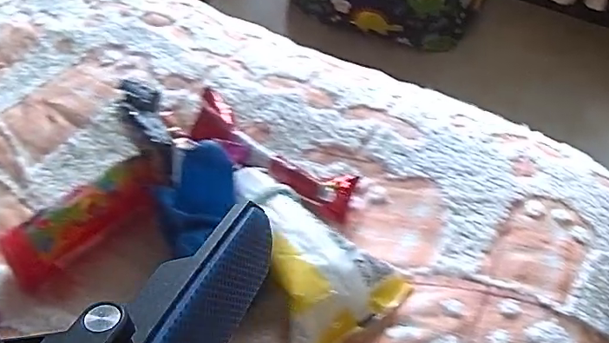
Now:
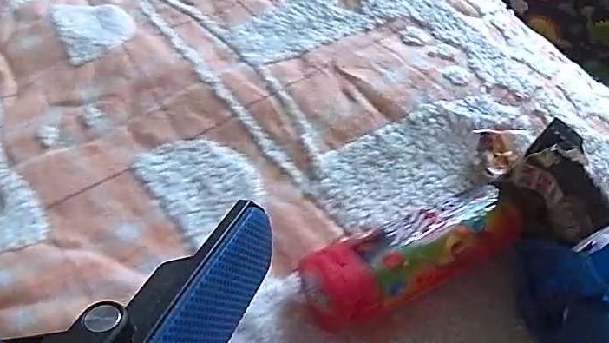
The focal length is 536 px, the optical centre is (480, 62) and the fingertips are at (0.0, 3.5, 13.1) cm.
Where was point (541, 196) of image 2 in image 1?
[169, 152]
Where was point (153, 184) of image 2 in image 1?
out of view
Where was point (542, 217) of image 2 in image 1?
[166, 169]
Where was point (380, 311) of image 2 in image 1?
[49, 269]
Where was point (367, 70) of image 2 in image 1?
[66, 96]
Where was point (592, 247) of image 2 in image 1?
[178, 179]
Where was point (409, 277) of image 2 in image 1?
[56, 236]
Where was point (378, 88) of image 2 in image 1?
[71, 106]
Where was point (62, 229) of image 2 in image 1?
out of view
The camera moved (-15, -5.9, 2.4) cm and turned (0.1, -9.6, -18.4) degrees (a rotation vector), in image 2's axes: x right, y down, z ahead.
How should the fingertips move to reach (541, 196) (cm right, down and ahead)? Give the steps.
Same point in image 1: (169, 152)
Lens distortion: too large to triangulate
Estimated depth ~ 21.3 cm
Right of the camera ~ 2.5 cm
Down from the camera ~ 5.5 cm
Offset = (right, down, depth) - fingertips = (2.5, 5.5, 21.3) - (0.0, 3.5, 13.1) = (2.5, 2.0, 8.2) cm
Between the fingers? no
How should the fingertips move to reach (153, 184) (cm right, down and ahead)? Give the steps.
Same point in image 1: out of view, so can't triangulate
Estimated depth ~ 19.0 cm
Right of the camera ~ -13.7 cm
Down from the camera ~ 5.1 cm
Offset = (right, down, depth) - fingertips = (-13.7, 5.1, 19.0) - (0.0, 3.5, 13.1) = (-13.7, 1.6, 5.9) cm
Between the fingers? no
